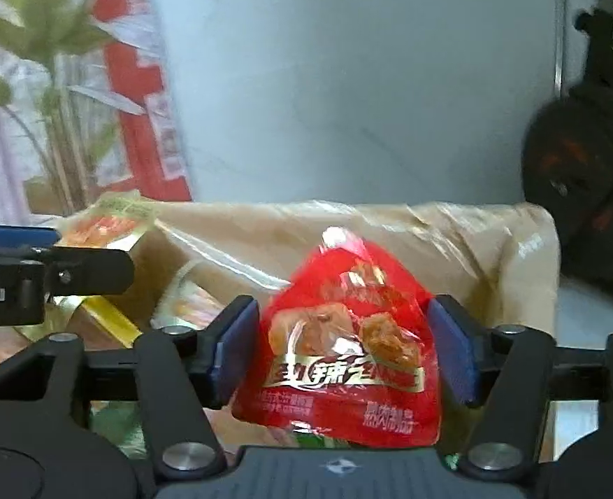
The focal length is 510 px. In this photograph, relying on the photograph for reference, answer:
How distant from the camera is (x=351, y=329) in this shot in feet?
0.434

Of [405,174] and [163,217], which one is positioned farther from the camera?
[405,174]

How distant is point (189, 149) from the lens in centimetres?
113.4

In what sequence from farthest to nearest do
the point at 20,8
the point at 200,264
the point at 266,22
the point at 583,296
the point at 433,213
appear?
the point at 583,296
the point at 266,22
the point at 20,8
the point at 200,264
the point at 433,213

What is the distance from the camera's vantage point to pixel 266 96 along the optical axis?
115.4cm

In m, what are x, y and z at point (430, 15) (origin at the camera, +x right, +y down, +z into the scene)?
(0.314, -0.592, 1.209)

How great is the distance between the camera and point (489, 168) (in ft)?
4.661

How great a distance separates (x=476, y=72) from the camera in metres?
1.302

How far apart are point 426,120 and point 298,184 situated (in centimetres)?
38.0

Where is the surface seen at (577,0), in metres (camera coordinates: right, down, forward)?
(0.804, -0.718, 1.266)

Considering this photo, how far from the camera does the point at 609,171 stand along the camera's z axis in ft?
3.386

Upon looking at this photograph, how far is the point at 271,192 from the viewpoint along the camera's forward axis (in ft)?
4.089

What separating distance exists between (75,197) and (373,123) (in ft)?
2.591

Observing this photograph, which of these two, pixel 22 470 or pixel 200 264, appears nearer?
pixel 22 470

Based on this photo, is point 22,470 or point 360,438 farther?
point 360,438

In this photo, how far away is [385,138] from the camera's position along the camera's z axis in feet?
4.240

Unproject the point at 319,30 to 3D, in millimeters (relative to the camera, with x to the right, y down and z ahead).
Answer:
(27, -506, 1139)

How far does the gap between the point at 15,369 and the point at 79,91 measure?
0.710m

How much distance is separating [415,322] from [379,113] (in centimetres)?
119.2

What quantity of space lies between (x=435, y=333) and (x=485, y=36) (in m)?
1.372

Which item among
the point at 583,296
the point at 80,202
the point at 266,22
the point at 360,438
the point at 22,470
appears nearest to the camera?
the point at 22,470

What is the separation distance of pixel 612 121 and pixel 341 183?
673 mm

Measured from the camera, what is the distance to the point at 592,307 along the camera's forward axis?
1.255 meters
